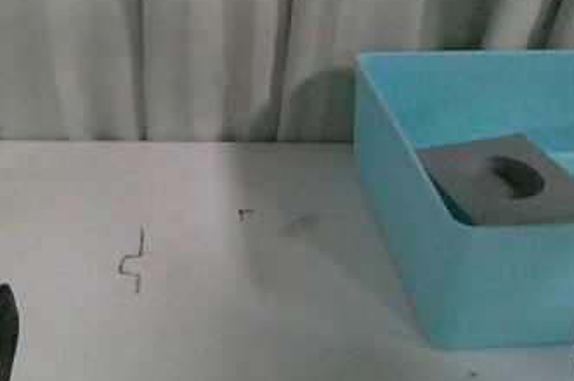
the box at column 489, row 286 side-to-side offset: 0.148 meters to the right
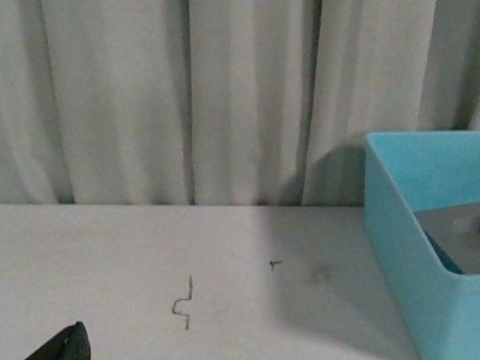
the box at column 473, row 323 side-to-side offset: 0.146 meters to the right
